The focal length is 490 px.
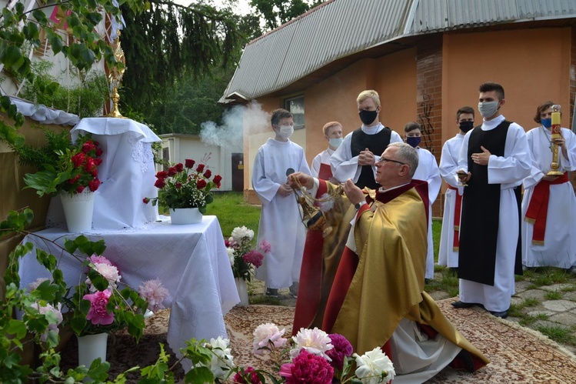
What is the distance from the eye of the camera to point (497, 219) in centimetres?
513

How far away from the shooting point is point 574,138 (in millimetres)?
7141

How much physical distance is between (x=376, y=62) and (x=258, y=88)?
16.7ft

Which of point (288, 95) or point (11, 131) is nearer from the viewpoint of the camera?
point (11, 131)

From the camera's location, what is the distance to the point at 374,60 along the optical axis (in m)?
12.7

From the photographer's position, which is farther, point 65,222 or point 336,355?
point 65,222

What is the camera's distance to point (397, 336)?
10.8 feet

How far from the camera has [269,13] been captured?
92.0 feet

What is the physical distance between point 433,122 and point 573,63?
295 centimetres

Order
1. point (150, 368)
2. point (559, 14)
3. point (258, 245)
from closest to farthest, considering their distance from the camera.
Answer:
point (150, 368), point (258, 245), point (559, 14)

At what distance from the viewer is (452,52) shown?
1054cm

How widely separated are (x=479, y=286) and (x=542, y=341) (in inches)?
44.0

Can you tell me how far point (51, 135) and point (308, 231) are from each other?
1.97 metres

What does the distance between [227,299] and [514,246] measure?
122 inches

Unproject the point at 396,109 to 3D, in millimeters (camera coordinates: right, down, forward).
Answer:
(2636, -2000, 11977)

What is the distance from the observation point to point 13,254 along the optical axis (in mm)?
1861

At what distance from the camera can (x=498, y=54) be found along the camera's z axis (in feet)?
33.9

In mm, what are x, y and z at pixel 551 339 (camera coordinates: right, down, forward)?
(2300, 1288, 4297)

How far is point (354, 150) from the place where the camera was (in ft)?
18.1

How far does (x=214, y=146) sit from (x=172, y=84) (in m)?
21.4

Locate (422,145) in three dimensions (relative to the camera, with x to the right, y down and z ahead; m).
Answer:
(2.96, -1.03, 10.82)

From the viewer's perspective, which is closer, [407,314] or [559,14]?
[407,314]

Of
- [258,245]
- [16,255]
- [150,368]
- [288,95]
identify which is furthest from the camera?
[288,95]
